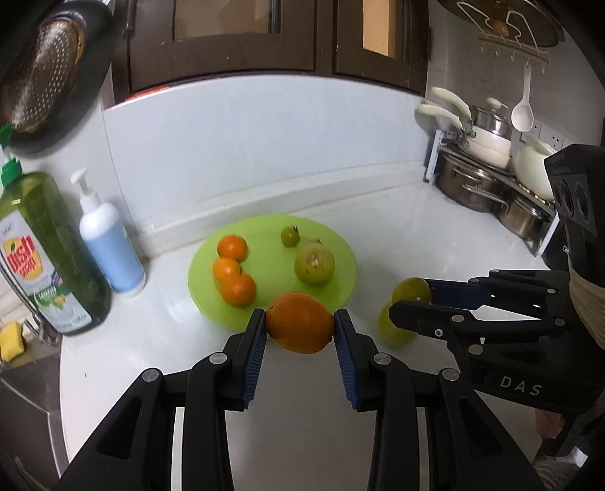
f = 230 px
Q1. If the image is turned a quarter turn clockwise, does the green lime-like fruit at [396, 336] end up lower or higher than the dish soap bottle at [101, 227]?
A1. lower

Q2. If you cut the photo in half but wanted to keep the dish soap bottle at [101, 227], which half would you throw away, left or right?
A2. right

